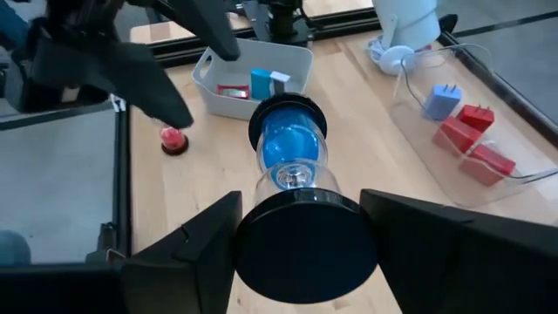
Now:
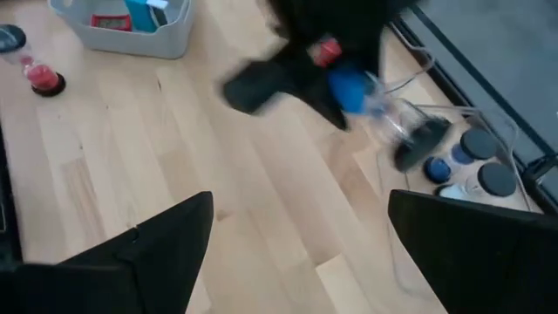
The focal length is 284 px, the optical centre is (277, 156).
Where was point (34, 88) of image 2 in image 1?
[164, 148]
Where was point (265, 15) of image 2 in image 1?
[373, 89]
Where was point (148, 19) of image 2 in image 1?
[266, 90]
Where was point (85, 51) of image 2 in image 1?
[209, 116]
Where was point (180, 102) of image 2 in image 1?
hidden
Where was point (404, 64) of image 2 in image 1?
[534, 146]
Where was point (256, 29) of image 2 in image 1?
[365, 102]
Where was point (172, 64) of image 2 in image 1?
hidden
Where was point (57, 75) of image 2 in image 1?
[183, 137]
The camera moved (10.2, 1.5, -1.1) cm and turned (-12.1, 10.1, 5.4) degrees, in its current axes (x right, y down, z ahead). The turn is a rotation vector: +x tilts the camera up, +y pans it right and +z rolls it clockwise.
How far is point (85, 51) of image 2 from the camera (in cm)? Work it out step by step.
Same point in image 1: (209, 116)
Lens distortion: small
With the camera's turn undone = (209, 116) rotated by (12.1, -10.1, -5.4) degrees = (141, 57)
Disparity in x = 141 − 85 = 56 px
Pixels from centre = 141 − 277 = -136 px
Depth = (focal length × move right − pixels from centre × move ahead) / disparity = (284 × 10.2 − (-136) × (-1.1)) / 56 = (2896.8 − 149.6) / 56 = 2747.2 / 56 = 49.1 cm
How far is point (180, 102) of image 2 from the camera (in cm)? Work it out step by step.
Same point in image 1: hidden, so can't triangulate
Estimated depth ≈ 47.2 cm
